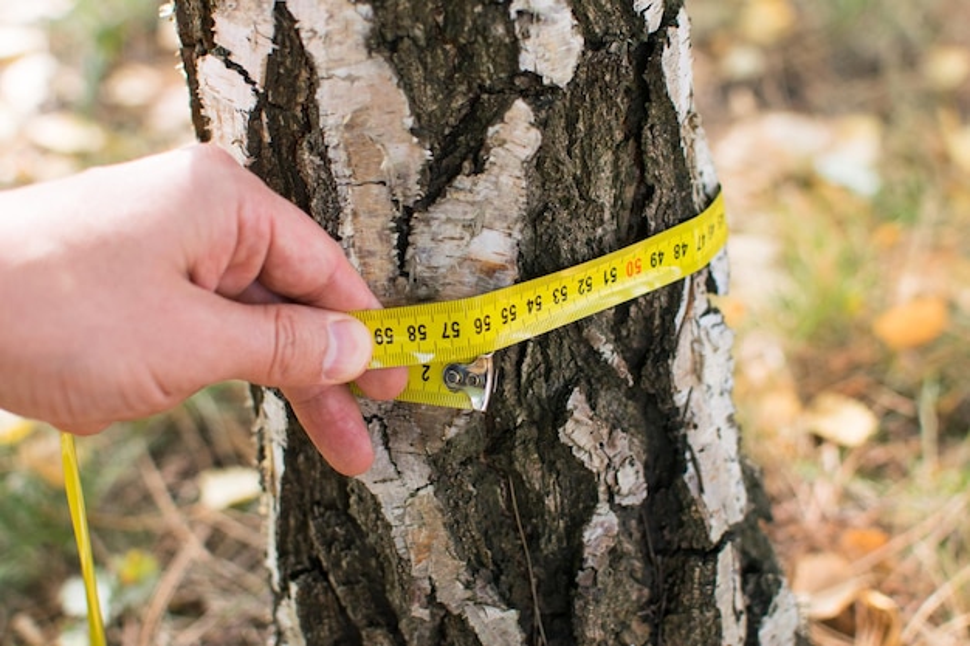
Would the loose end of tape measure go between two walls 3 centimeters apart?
Yes.
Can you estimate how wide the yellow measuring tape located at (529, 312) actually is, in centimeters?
1.8 centimeters.
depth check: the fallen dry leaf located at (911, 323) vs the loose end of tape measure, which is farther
The fallen dry leaf.
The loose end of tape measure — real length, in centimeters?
4.7 centimeters.
